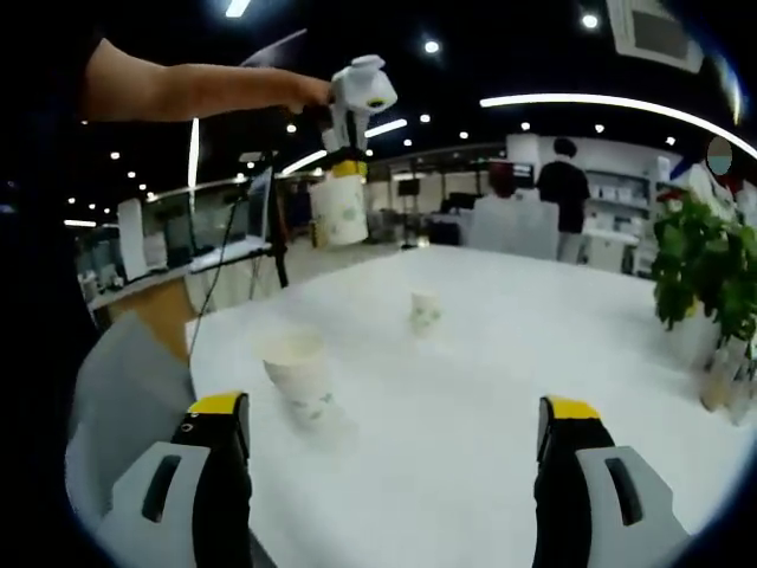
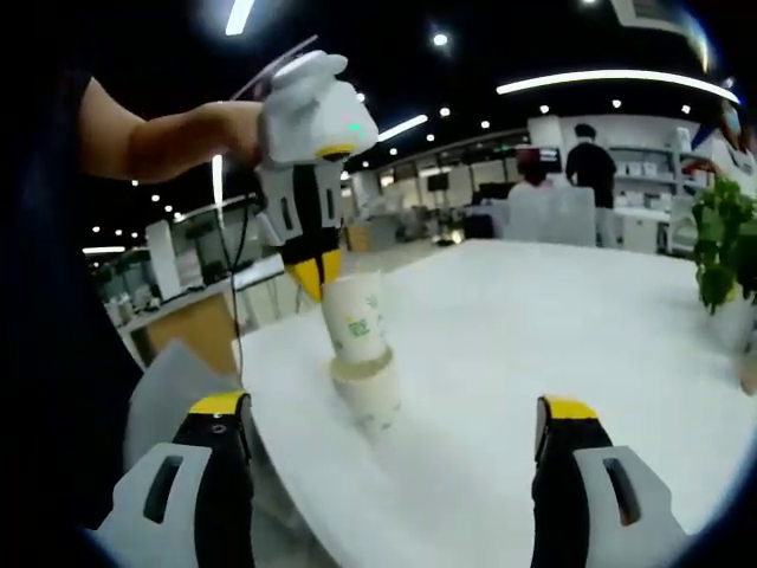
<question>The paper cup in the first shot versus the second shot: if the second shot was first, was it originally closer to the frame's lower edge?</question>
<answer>yes</answer>
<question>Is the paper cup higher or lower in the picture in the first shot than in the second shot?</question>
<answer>higher</answer>
